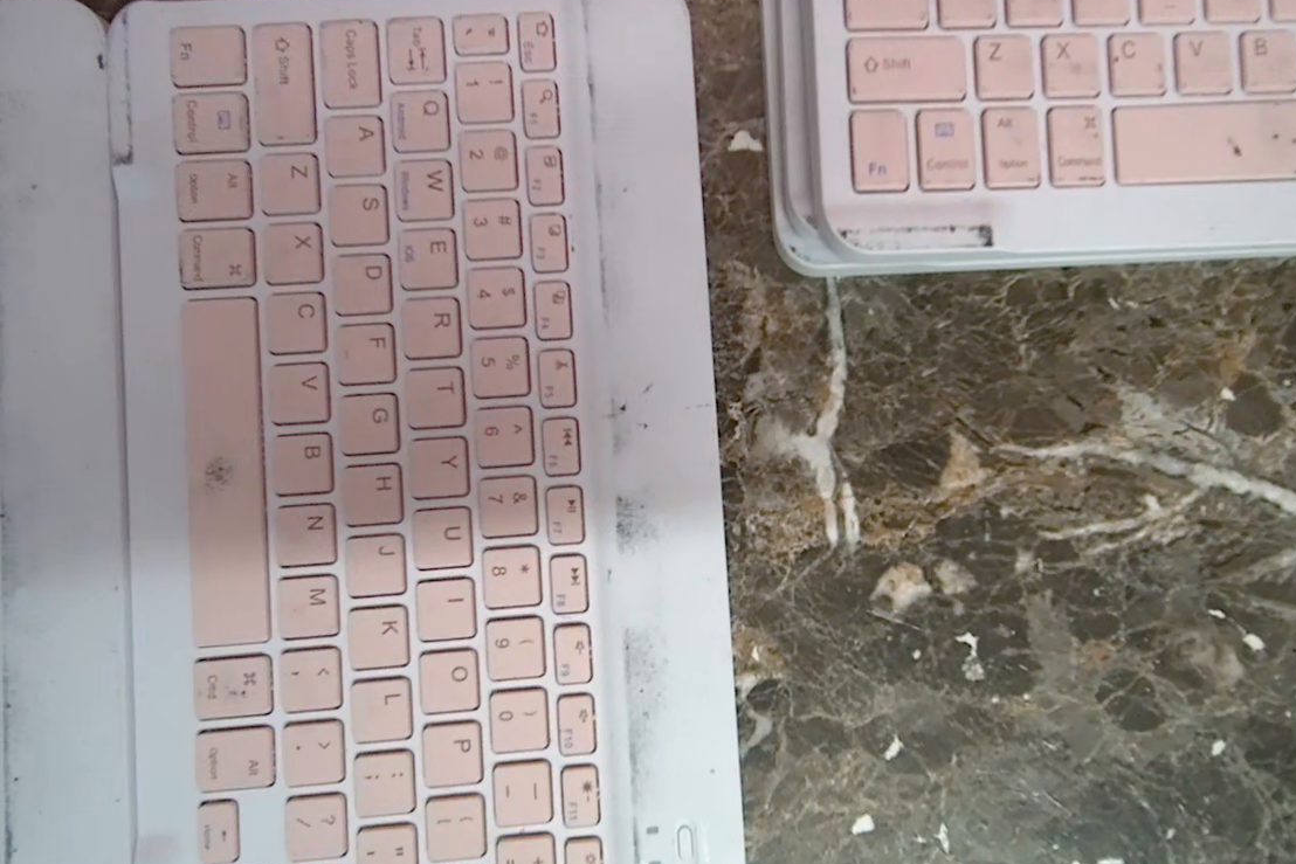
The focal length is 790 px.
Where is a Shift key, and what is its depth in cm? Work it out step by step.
Location: (901, 70)
Opposite edges: (848, 69), (966, 69)
Apparent size = 966 - 848 = 118 px
True size ≈ 3.1 cm
Depth = focal length × true size / apparent size = 790 × 3.1 / 118 = 20.8 cm
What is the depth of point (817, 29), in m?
0.20
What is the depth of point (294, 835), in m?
0.19
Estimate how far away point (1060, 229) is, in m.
0.21
